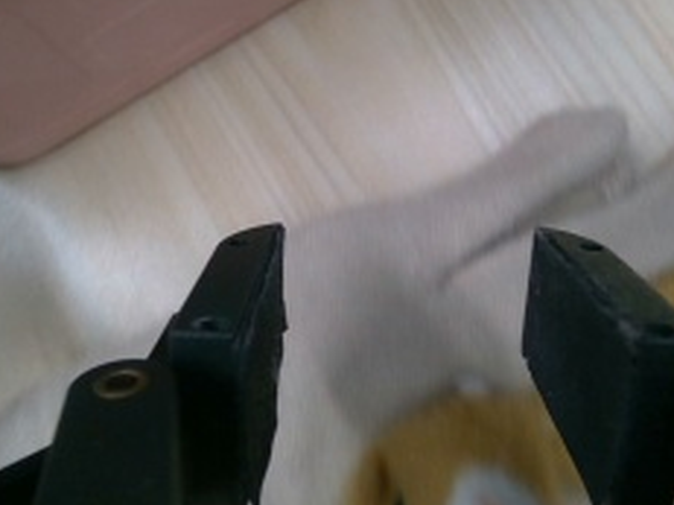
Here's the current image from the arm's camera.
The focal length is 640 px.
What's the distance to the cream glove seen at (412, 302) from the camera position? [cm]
Approximately 15.8 centimetres
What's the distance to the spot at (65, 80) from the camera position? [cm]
Approximately 14.5 centimetres
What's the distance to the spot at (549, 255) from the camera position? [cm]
Approximately 9.4 centimetres
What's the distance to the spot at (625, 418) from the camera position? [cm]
Approximately 7.2 centimetres
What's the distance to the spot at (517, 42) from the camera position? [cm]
Approximately 17.4 centimetres
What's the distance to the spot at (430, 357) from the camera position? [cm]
Approximately 15.2 centimetres
